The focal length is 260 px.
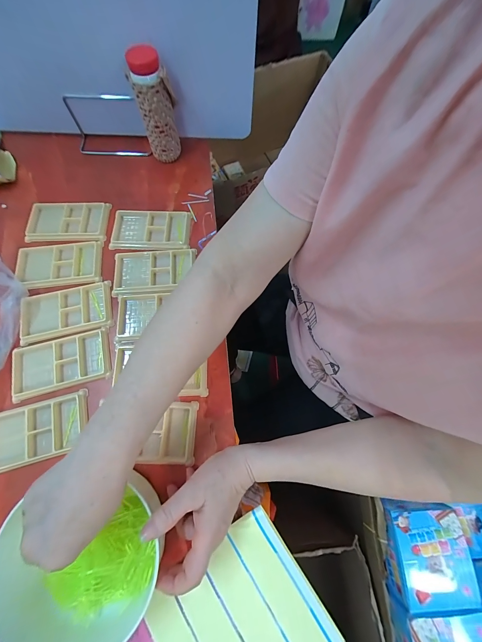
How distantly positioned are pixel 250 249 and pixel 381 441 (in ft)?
0.831

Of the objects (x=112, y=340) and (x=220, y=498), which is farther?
(x=112, y=340)

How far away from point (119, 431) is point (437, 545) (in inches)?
27.48

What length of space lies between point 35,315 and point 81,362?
12.2 cm

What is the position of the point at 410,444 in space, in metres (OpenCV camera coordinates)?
(0.179, 0.131, 0.271)

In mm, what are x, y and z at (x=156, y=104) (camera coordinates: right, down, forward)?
(-141, -361, 426)

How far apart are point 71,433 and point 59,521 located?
16.0 centimetres

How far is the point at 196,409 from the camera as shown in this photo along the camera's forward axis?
14.22 inches

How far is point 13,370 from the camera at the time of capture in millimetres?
370

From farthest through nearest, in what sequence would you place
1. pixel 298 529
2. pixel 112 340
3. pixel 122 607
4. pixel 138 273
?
pixel 298 529
pixel 138 273
pixel 112 340
pixel 122 607

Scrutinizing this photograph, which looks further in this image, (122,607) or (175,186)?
(175,186)

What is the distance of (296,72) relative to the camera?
0.869 metres

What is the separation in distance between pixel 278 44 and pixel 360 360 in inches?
44.46

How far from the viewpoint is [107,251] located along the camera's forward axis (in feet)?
1.477

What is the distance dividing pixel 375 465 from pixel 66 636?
0.351 meters

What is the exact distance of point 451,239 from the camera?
0.546ft

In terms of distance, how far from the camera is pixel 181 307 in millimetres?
252

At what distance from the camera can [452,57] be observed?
13.9cm

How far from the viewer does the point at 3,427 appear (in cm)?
35.3

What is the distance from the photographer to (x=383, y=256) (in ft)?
0.705

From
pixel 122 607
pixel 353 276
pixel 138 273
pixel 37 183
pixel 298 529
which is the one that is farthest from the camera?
pixel 298 529

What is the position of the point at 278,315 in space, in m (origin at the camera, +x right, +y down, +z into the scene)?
(0.078, -0.010, 0.527)

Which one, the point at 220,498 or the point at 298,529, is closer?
the point at 220,498
